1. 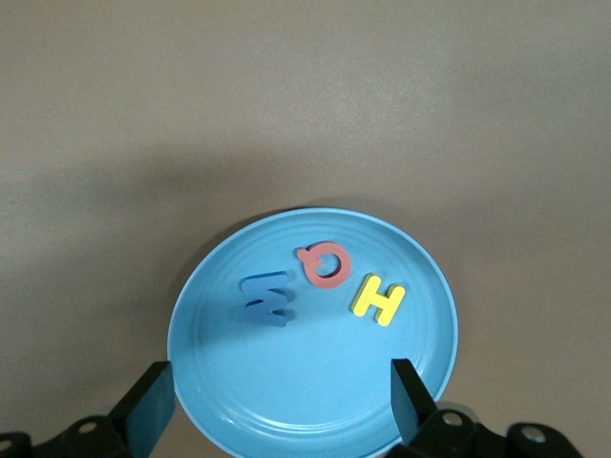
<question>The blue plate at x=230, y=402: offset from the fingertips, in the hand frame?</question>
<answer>4.4 centimeters left, then 7.6 centimeters down, then 9.4 centimeters forward</answer>
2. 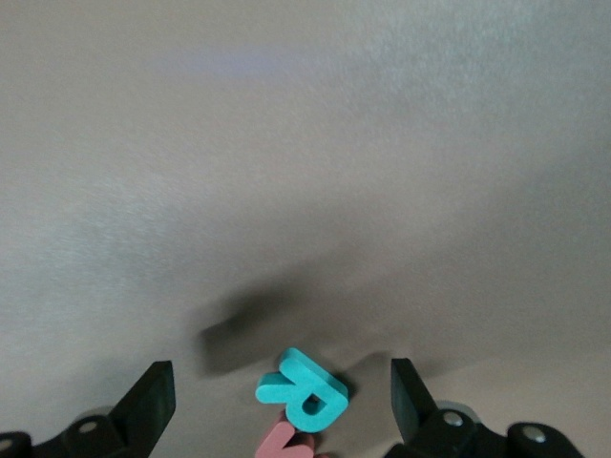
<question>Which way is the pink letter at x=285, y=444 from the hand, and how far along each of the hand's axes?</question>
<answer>0.1 centimeters right, then 3.3 centimeters down, then 0.8 centimeters back</answer>
